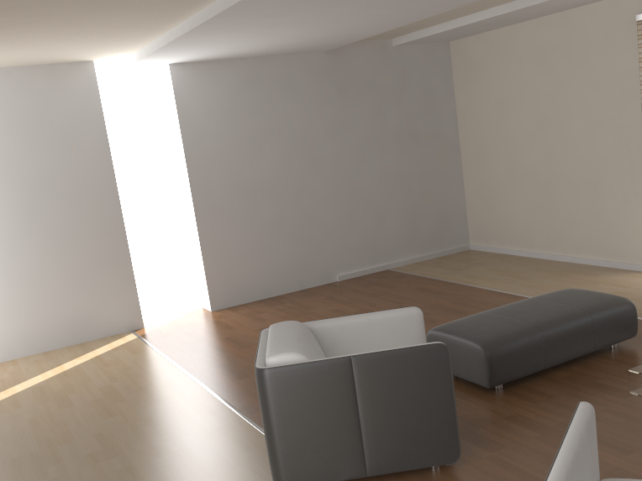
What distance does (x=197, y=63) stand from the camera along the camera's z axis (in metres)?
7.53

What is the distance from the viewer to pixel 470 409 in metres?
4.26

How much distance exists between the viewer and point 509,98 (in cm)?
812

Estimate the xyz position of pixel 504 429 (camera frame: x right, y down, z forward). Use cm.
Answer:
(98, 101, 392)

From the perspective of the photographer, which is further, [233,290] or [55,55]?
[233,290]

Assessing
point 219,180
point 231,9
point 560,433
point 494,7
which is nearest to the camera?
point 560,433

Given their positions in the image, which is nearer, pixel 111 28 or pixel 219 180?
pixel 111 28

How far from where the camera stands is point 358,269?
8.52 m

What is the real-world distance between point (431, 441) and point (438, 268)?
497 cm

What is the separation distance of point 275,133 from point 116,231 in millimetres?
1934

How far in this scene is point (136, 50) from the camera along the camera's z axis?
6792 mm

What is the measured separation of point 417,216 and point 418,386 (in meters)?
5.52

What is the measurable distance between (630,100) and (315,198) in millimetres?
3344

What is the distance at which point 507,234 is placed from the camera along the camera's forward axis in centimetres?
855

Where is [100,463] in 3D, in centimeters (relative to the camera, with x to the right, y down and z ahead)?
(-126, 128, 426)

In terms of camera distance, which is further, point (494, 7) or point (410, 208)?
point (410, 208)

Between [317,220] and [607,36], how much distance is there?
3448 mm

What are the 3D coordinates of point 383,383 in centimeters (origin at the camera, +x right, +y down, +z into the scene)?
(29, 67, 344)

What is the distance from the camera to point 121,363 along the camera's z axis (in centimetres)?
630

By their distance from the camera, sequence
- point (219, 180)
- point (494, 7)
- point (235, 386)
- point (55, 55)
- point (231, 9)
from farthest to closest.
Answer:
point (219, 180) → point (494, 7) → point (55, 55) → point (235, 386) → point (231, 9)

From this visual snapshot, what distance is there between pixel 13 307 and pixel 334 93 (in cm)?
392

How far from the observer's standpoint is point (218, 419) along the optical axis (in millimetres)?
4682

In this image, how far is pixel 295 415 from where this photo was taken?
3441mm
